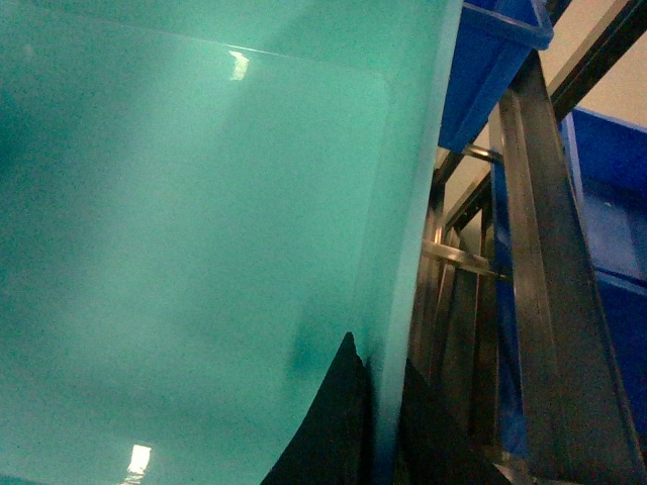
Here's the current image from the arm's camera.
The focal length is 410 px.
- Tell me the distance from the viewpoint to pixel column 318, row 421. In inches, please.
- About 2.8 in.
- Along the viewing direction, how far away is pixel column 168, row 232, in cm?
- About 18.6 cm.
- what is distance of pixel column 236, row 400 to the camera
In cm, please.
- That's 16.3 cm.
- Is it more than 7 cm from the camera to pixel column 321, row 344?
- yes
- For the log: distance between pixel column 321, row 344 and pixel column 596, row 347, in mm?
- I get 291 mm.
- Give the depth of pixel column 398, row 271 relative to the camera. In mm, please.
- I'd estimate 81 mm.
